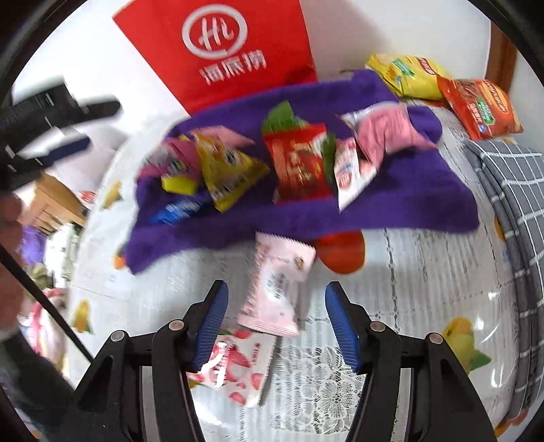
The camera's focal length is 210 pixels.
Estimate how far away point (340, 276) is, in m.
0.160
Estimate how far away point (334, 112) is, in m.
0.241
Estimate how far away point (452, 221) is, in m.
0.137
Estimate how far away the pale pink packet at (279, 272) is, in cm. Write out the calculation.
Real size ≈ 7.9 cm
Edges: (266, 333), (287, 238)
Apparent size = √((287 − 266)² + (333 − 238)²) = 97 px
Distance from the camera = focal length × real size / apparent size = 210 × 7.9 / 97 = 17.1 cm
